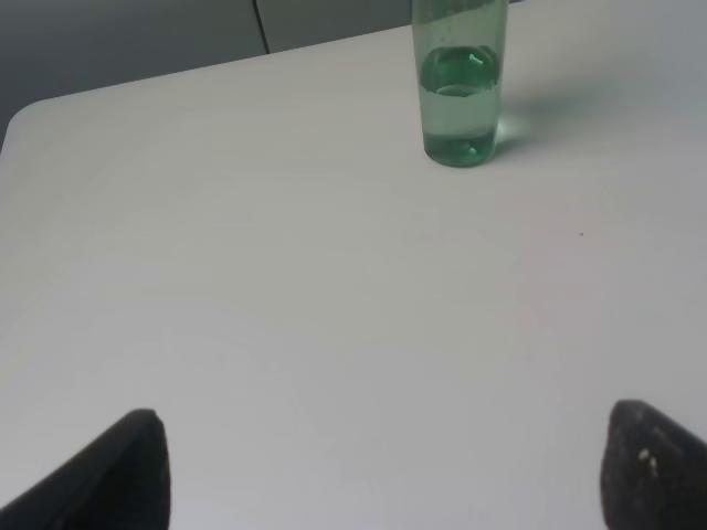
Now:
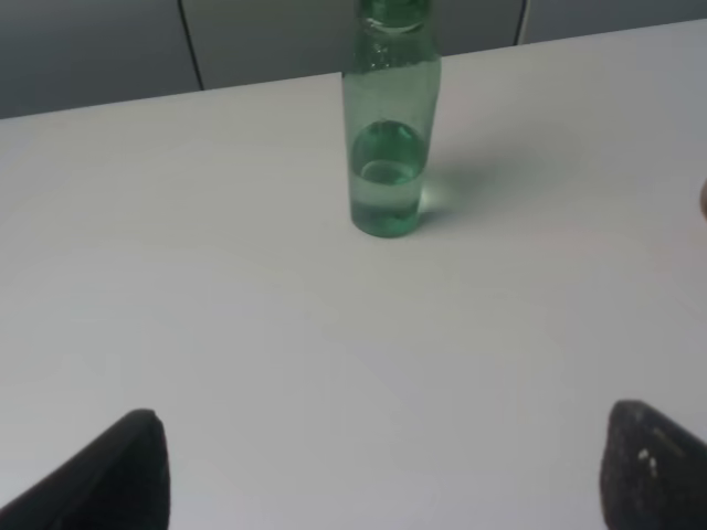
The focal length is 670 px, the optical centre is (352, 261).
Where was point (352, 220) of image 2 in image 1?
[426, 151]
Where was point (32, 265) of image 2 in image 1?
[111, 211]
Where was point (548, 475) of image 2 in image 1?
[656, 381]
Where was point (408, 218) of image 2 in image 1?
[484, 146]
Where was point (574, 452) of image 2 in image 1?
[686, 357]
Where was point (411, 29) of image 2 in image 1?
out of view
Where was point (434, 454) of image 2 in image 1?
[525, 364]
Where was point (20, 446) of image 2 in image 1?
[97, 368]
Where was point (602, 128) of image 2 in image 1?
[689, 54]
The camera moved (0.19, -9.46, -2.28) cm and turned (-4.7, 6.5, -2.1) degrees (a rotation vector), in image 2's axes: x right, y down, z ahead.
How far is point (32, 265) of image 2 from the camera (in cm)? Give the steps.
In image 1: (111, 211)
Lens distortion: small
Without the rotation = (111, 211) rotated by (4.7, -6.5, 2.1) degrees = (21, 140)
Shift in y = 140 − 265 = -125 px
Pixels from centre = 140 − 261 = -121 px
Depth = (focal length × move down − pixels from centre × move ahead) ÷ shift = (670 × (-9.46) − (-121) × (-2.28)) ÷ (-125) = (-6338.2 − 275.88) ÷ (-125) = -6614.08 ÷ (-125) = 52.9 cm
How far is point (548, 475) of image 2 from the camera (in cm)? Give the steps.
In image 1: (656, 381)
Lens distortion: small
Without the rotation = (656, 381) rotated by (4.7, -6.5, 2.1) degrees = (562, 330)
Shift in y = 330 − 475 = -145 px
Pixels from centre = 330 − 261 = 69 px
Depth = (focal length × move down − pixels from centre × move ahead) ÷ shift = (670 × (-9.46) − 69 × (-2.28)) ÷ (-145) = (-6338.2 − (-157.32)) ÷ (-145) = -6180.88 ÷ (-145) = 42.6 cm
